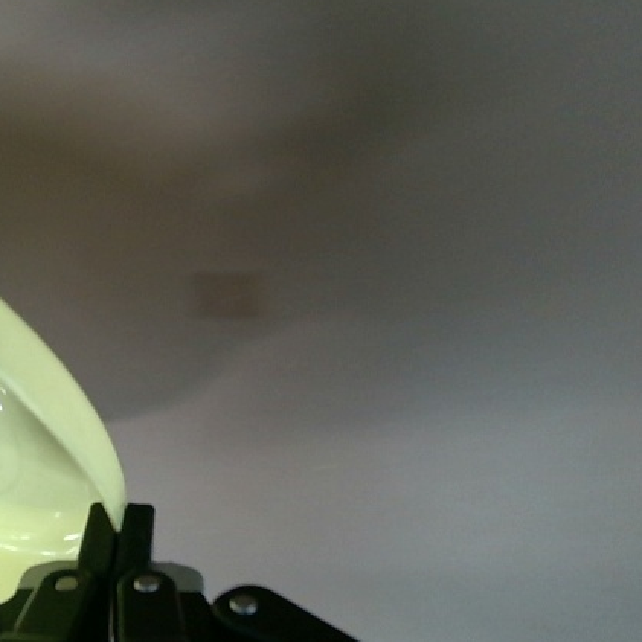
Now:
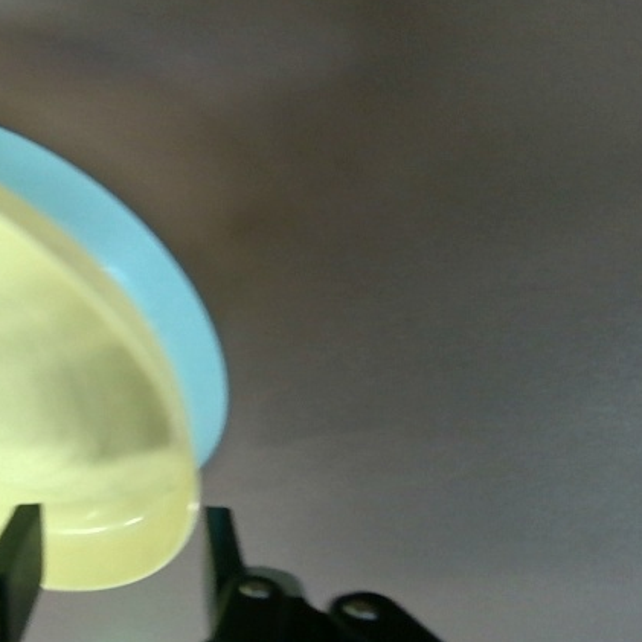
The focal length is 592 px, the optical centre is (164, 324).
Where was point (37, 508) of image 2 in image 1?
on the gripper
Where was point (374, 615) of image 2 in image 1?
on the gripper
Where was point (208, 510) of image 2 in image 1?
on the gripper
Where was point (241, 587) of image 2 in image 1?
on the gripper
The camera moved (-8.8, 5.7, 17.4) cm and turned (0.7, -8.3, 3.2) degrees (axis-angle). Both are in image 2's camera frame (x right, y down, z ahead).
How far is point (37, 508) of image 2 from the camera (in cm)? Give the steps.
Match in image 1: it moves with the camera, so can't triangulate
Depth ~ 15.5 cm
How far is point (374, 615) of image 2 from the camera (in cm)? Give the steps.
Match in image 1: it moves with the camera, so can't triangulate
Depth ~ 10.5 cm
